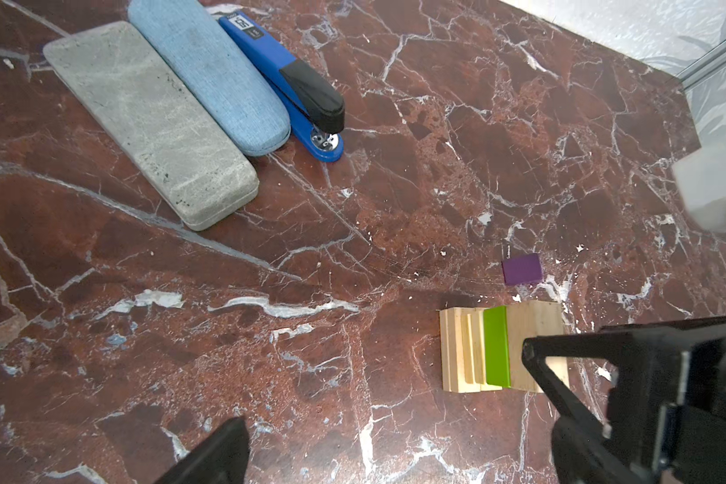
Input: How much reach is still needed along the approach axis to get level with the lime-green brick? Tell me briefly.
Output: Still 13.3 cm.
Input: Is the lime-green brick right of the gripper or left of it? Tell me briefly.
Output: Going by the photo, right.
